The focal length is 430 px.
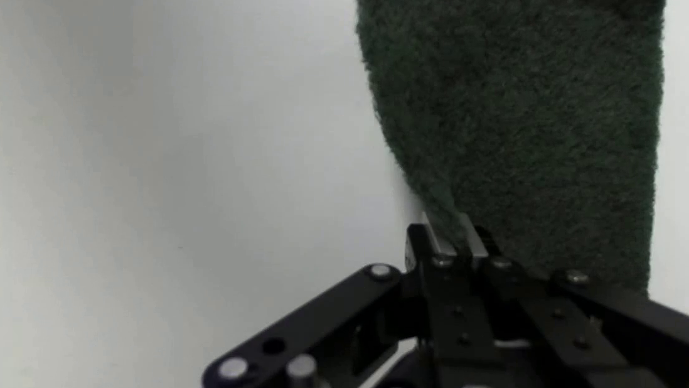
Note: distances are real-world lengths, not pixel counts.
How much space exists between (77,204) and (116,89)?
0.06 meters

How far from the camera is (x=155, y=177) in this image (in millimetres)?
183

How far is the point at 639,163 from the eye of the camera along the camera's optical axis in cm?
15.5

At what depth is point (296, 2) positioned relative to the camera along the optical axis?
0.523ft

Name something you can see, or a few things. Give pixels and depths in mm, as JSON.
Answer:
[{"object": "dark green-grey cloth", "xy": [536, 126], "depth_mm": 156}, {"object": "white countertop", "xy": [171, 164], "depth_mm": 180}]

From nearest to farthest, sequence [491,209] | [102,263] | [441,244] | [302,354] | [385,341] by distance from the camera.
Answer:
[302,354] → [385,341] → [441,244] → [491,209] → [102,263]

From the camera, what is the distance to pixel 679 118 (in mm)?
162

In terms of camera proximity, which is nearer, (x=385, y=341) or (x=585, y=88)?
(x=385, y=341)

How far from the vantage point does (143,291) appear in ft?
0.65

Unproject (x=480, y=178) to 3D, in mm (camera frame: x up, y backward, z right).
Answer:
(6, -163, 52)

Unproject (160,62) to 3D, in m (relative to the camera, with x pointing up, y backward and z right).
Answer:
(0.051, -0.169, -0.071)

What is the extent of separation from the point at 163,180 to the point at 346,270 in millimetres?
87

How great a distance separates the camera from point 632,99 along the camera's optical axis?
15.1 centimetres

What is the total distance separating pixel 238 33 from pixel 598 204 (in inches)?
5.88

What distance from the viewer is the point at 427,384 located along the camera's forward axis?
0.262 feet

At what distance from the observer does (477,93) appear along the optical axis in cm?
15.8

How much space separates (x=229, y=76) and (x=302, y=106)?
30 mm
